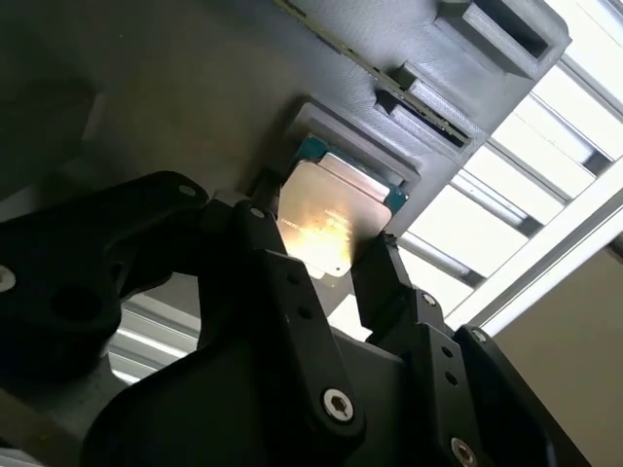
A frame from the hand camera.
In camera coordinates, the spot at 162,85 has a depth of 15 cm.
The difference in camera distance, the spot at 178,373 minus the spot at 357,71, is -8 cm.
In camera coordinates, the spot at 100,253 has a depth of 7 cm.
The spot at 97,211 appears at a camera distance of 8 cm.
